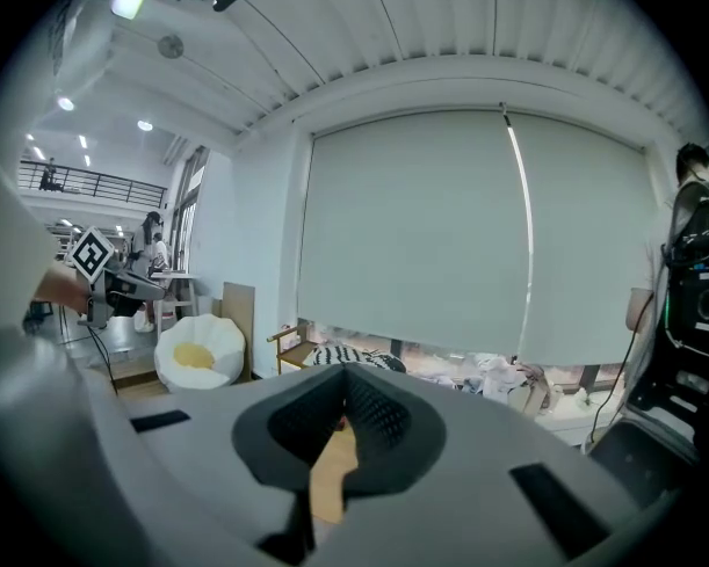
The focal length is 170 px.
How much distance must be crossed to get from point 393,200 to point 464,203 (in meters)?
0.477

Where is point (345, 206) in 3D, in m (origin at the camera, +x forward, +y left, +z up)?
(1.315, 0.071, 0.608)

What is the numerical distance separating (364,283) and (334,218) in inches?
22.94

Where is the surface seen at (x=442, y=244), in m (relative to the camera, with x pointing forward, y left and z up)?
(1.041, -0.564, 0.250)

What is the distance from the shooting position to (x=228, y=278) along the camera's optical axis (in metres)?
1.721

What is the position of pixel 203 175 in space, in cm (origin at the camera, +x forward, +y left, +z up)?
(222.1, 270.9, 195.0)

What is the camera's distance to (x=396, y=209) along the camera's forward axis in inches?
45.38

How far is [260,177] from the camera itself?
1481 millimetres

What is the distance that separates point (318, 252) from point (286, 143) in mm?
1159

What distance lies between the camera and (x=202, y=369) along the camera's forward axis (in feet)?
3.684

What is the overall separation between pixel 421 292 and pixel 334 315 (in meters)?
0.686

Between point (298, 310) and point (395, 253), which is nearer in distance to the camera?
point (395, 253)

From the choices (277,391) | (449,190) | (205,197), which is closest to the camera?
(277,391)

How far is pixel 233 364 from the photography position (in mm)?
1279

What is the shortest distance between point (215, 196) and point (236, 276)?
1.406m

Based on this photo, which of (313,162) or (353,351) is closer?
(353,351)

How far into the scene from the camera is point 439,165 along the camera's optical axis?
1.009m

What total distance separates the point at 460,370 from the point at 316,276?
1.393 metres

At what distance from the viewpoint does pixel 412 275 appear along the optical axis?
3.702ft

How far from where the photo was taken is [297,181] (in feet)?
4.581

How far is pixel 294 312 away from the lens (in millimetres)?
1534

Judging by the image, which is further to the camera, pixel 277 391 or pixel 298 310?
pixel 298 310

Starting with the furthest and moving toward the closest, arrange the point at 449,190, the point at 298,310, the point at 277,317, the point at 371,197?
the point at 298,310, the point at 277,317, the point at 371,197, the point at 449,190
